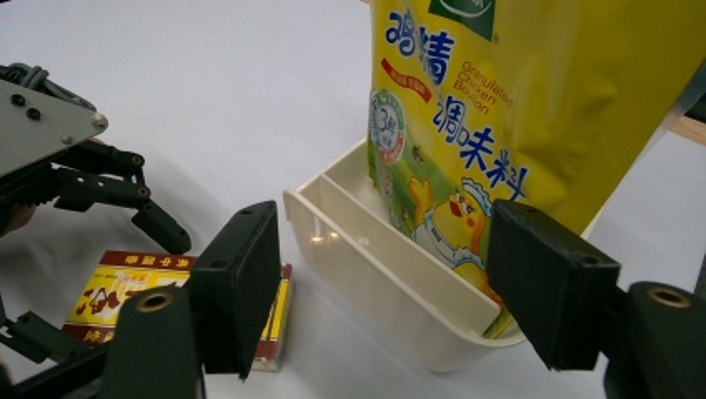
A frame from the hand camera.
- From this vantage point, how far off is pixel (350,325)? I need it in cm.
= 22.9
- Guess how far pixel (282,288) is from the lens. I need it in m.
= 0.217
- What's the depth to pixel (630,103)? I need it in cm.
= 8.4
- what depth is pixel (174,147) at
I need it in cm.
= 32.0
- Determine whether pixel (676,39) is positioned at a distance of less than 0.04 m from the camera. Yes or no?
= No
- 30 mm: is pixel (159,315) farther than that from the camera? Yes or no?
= Yes
